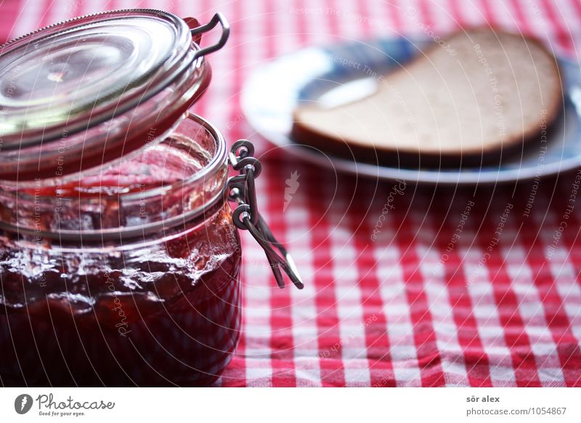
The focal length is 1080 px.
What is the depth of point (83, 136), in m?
0.323
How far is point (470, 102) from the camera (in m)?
0.501
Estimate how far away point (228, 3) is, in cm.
63.8
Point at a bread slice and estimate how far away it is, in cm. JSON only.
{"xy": [446, 105], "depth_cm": 49.9}
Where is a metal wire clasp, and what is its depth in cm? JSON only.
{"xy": [251, 212], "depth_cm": 36.5}
